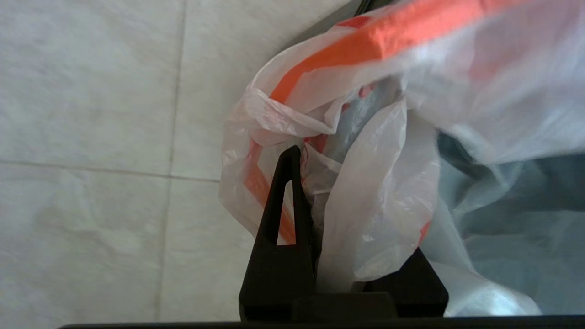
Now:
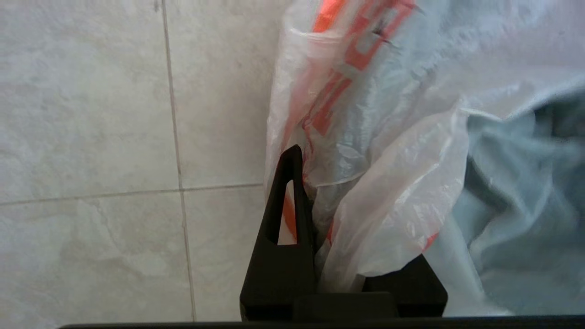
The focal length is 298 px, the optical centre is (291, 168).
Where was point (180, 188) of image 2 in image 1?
[168, 175]
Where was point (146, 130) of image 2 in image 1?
[145, 113]
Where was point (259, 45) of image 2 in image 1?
[271, 53]
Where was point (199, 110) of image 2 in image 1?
[201, 104]
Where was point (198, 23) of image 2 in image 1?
[215, 19]
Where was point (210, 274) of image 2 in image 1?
[182, 260]
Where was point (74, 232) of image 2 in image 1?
[53, 199]
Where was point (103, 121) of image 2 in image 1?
[103, 97]
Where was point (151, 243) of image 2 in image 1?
[129, 222]
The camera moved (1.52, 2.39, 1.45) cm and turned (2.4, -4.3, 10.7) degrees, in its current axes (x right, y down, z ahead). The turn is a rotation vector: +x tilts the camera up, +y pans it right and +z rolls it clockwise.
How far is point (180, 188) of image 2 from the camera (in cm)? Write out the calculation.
In image 1: (168, 175)
Lens distortion: small
With the camera's turn undone = (168, 175) rotated by (-2.4, 4.3, -10.7) degrees = (197, 207)
Shift in y = 207 - 188 = 19 px
Pixels from centre = 207 - 168 = 39 px
Depth = (focal length * move down - pixels from centre * move ahead) / shift = (298 * 2.39 - 39 * 1.45) / 19 = (712.22 - 56.55) / 19 = 655.67 / 19 = 34.5 cm
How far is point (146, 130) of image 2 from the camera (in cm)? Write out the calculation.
In image 1: (145, 113)
Lens distortion: small
With the camera's turn undone = (145, 113) rotated by (-2.4, 4.3, -10.7) degrees = (166, 152)
Shift in y = 152 - 130 = 22 px
Pixels from centre = 152 - 168 = -16 px
Depth = (focal length * move down - pixels from centre * move ahead) / shift = (298 * 2.39 - (-16) * 1.45) / 22 = (712.22 - (-23.2)) / 22 = 735.42 / 22 = 33.4 cm
